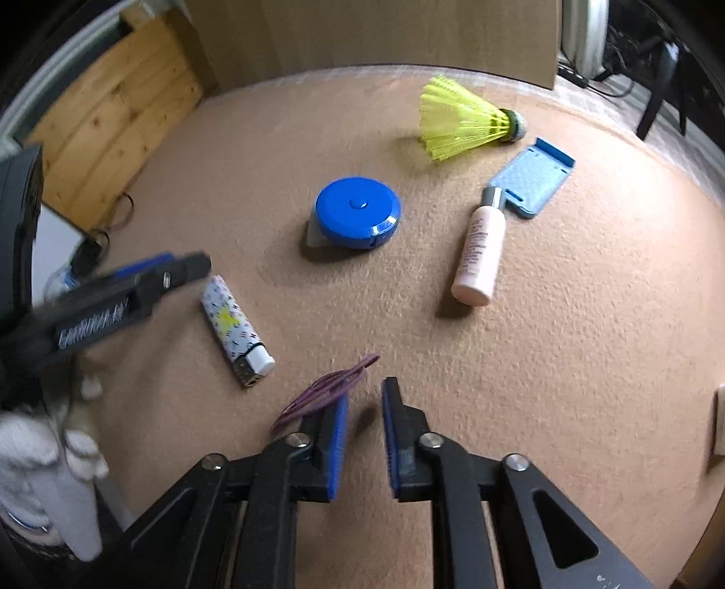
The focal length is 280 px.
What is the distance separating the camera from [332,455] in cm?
7.5

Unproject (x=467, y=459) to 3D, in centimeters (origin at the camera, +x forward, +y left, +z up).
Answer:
(6.7, -2.9, -4.1)

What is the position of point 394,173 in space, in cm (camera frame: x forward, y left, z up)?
(19.4, -2.4, 10.7)

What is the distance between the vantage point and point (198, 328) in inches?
7.72

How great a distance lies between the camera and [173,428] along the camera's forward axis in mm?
174

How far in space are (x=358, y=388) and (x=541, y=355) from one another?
0.105m

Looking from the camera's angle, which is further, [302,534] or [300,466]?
[302,534]

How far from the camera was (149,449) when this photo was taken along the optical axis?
0.175 m

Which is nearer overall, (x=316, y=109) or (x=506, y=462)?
(x=506, y=462)

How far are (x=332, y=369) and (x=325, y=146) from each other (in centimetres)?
20.1

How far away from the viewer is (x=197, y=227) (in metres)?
0.237

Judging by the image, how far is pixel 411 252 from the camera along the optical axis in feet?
0.554

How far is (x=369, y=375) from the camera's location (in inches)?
5.98

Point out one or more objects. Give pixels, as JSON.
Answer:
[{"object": "lighter", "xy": [235, 331]}]

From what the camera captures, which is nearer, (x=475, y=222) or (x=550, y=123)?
(x=475, y=222)

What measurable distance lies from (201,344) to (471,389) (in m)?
0.192

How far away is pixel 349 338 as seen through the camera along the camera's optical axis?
162 mm

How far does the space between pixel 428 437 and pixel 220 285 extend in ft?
0.568
